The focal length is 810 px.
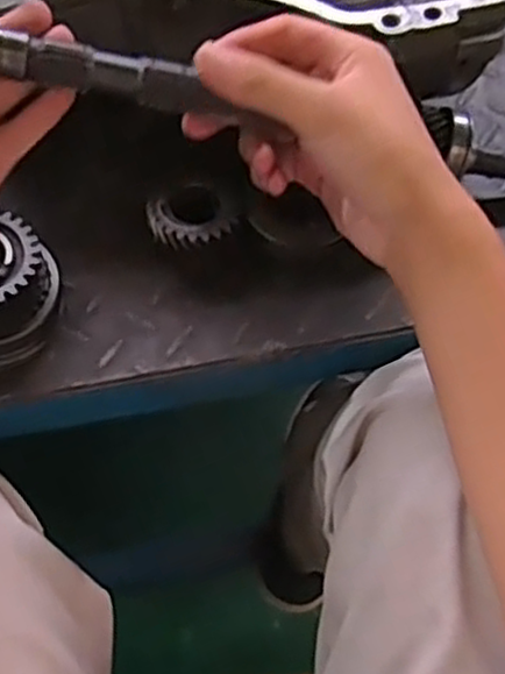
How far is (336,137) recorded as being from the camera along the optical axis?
14.57 inches

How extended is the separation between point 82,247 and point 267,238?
0.364ft

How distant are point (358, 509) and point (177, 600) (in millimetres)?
700

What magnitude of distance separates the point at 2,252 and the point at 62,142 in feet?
0.316

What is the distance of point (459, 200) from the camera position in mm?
370

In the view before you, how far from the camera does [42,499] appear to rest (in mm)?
970

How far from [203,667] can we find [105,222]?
72.4cm

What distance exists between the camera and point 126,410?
1.537ft

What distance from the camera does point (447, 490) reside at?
0.378m

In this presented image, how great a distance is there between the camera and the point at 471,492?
368 millimetres

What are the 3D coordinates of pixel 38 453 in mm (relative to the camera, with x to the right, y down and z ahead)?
(-268, 148, 989)

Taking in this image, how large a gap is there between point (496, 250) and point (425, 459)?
0.328ft

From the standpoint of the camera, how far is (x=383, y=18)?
434 mm

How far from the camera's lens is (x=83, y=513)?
101.2cm

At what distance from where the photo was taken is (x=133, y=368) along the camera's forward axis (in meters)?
0.457

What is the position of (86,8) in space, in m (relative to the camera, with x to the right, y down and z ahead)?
(-0.093, -0.178, 0.475)

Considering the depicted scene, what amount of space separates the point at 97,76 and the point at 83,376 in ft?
0.521

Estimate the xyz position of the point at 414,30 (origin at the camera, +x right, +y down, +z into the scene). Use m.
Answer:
(0.078, -0.146, 0.432)
